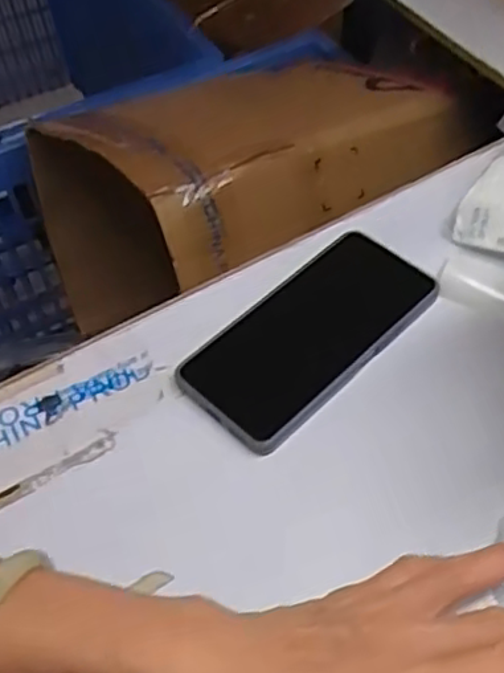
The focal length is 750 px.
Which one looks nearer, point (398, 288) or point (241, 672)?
point (241, 672)

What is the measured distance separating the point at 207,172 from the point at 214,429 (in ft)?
1.210

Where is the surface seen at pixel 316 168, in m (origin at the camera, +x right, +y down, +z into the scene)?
(0.069, -0.174, 0.775)

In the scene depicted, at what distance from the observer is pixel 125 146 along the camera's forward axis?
0.795 meters

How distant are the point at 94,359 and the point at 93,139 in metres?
0.439

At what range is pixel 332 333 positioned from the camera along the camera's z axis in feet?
1.471

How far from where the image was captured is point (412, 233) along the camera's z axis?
50.8 cm

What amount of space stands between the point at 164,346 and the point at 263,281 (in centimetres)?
7.5

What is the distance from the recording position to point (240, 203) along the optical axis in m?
0.753

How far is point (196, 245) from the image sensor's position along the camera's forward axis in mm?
718

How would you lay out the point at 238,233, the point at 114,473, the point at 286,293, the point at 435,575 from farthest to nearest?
1. the point at 238,233
2. the point at 286,293
3. the point at 114,473
4. the point at 435,575

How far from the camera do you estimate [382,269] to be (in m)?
0.477

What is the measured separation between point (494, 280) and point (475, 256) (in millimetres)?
22

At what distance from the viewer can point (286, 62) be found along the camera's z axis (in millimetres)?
1099

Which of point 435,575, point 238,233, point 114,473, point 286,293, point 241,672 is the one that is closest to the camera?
point 241,672

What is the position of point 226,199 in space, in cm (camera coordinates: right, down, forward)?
(-2.3, -13.5, 74.4)

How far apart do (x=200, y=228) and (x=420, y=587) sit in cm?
47.0

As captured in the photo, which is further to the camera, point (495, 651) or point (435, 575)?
point (435, 575)

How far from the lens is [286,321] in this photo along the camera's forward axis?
46.3cm

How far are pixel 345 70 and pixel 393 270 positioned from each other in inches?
21.72

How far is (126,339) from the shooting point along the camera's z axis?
46.9 cm

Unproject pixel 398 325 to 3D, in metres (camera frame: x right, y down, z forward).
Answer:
(0.092, -0.007, 0.456)

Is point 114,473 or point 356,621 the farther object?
point 114,473
